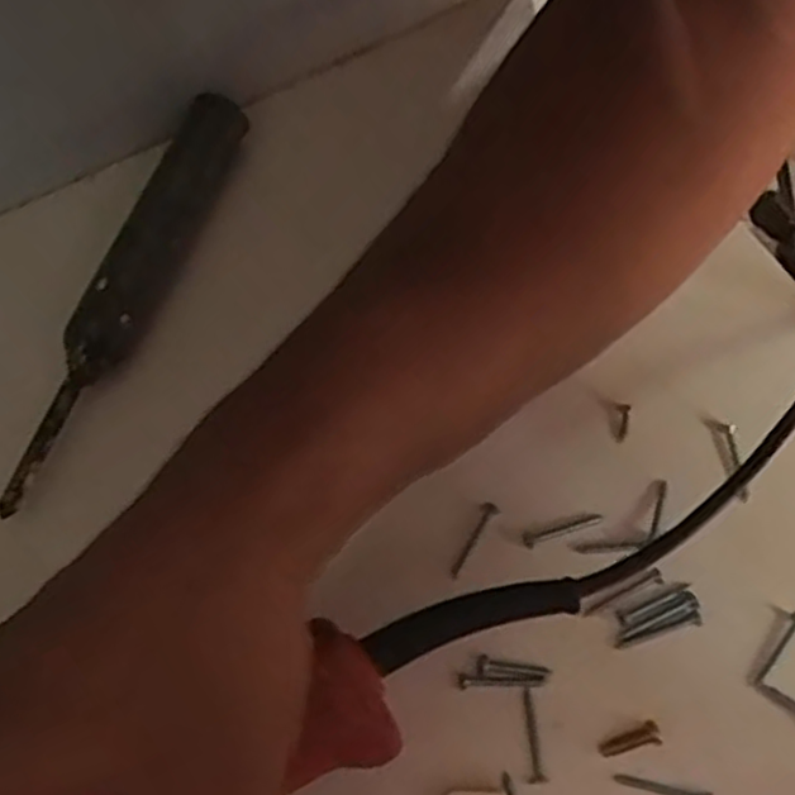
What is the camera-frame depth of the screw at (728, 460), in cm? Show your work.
Edges: (712, 419), (744, 502)
Actual size across the view: about 3.5 cm
Apparent size = sqrt((744 - 712)^2 + (502 - 419)^2) = 89 px
Focal length: about 840 px
Distance from the camera = focal length * actual size / apparent size = 840 * 3.5 / 89 = 33.0 cm
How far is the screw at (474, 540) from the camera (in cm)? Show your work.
Edges: (496, 505), (450, 576)
Actual size across the view: about 3.2 cm
Apparent size = sqrt((496 - 450)^2 + (576 - 505)^2) = 85 px
Distance from the camera = focal length * actual size / apparent size = 840 * 3.2 / 85 = 31.6 cm
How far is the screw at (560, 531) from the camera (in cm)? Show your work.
Edges: (521, 542), (598, 513)
Actual size across the view: about 3.1 cm
Apparent size = sqrt((598 - 521)^2 + (542 - 513)^2) = 82 px
Distance from the camera = focal length * actual size / apparent size = 840 * 3.1 / 82 = 31.8 cm
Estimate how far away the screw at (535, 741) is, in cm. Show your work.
Edges: (523, 689), (539, 783)
Actual size across the view: about 3.3 cm
Apparent size = sqrt((539 - 523)^2 + (783 - 689)^2) = 95 px
Distance from the camera = focal length * actual size / apparent size = 840 * 3.3 / 95 = 29.2 cm
